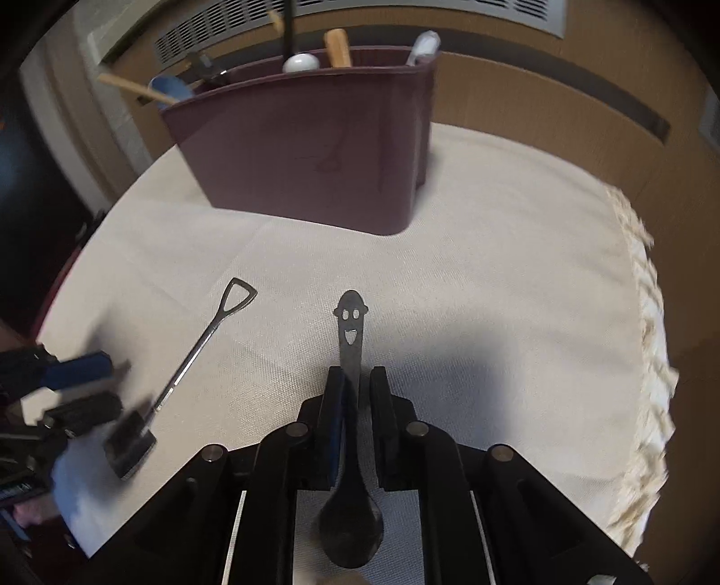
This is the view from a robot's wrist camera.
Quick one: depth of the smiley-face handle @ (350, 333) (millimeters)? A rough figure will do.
138
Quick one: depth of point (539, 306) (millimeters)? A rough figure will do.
131
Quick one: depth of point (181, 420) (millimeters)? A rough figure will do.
120
